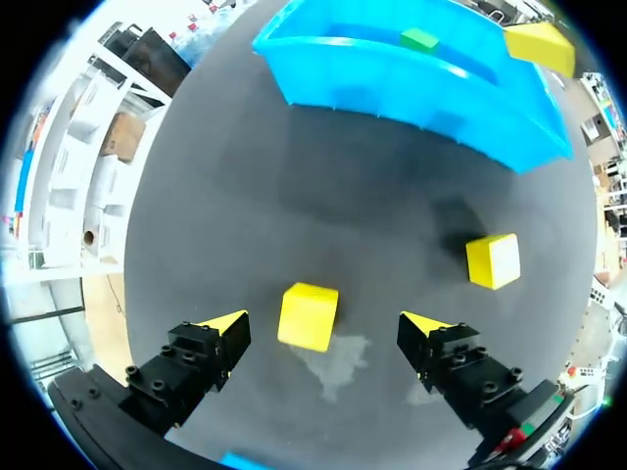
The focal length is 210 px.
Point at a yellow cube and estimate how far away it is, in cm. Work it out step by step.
Position in the image: (308, 315)
Opposite edges: (280, 310), (334, 322)
Size in the image = √((334 − 280)² + (322 − 310)²) = 55 px
Real size ≈ 3.1 cm
Depth = focal length × real size / size in the image = 210 × 3.1 / 55 = 11.8 cm
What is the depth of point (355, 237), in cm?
13.8
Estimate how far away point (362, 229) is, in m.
0.14
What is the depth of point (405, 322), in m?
0.09
